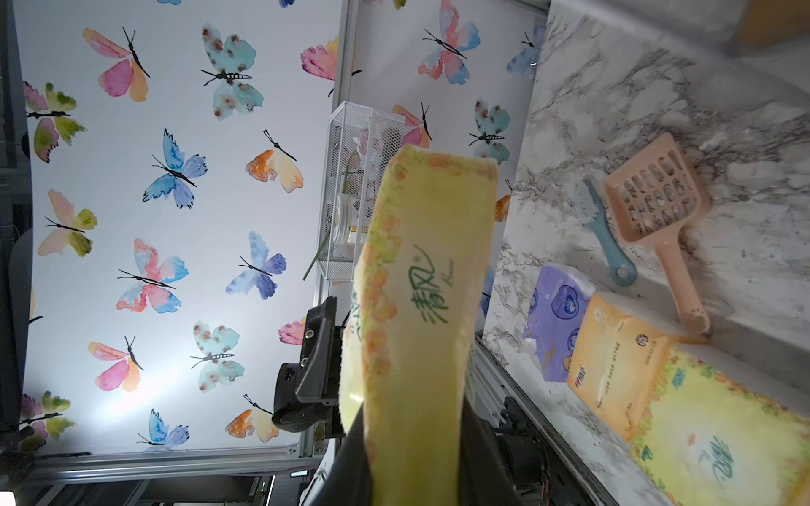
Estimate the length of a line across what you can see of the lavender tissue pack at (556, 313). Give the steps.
Real size ≈ 14.3 cm
Opposite edges: (540, 367), (571, 268)
Size in the image = √((571 − 540)² + (367 − 268)²) = 104 px
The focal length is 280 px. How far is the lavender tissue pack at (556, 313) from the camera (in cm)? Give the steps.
Distance = focal length × real size / size in the image = 280 × 14.3 / 104 = 38.5 cm
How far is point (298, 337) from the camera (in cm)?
66.3
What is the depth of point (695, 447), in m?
0.24
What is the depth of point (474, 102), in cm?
63.4
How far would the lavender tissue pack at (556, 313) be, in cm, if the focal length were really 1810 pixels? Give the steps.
Distance = focal length × real size / size in the image = 1810 × 14.3 / 104 = 248.9 cm
